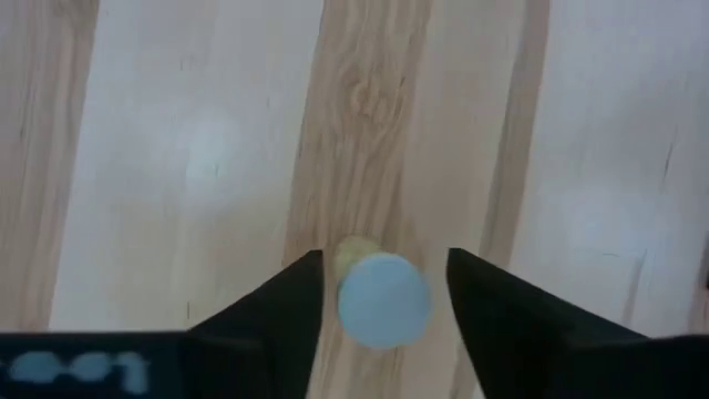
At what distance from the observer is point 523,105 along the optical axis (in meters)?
0.173

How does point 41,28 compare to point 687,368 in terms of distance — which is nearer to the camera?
point 687,368

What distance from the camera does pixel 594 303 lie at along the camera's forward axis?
185mm

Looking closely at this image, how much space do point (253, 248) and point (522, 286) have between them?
115mm

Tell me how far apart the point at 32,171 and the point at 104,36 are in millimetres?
62

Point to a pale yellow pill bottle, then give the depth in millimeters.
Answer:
(380, 294), 104 millimeters

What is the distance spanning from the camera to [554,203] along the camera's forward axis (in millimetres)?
178

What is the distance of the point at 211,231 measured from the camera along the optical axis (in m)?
0.155

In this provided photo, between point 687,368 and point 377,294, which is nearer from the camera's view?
point 687,368

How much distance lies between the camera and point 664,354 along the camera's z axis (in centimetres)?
3.9

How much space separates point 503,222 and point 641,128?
0.090m

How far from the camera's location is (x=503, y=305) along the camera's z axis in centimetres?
7.1

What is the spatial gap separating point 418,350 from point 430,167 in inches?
3.46

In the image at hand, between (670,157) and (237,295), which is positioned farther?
(670,157)

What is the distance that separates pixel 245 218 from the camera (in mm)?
157

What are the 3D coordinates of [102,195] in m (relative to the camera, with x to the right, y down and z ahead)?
(-0.106, -0.003, 0.148)

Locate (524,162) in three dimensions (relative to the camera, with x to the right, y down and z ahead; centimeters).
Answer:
(8.2, -2.0, 17.5)

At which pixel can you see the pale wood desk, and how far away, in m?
(166, 166), 0.151 m

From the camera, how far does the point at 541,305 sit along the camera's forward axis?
0.223 ft
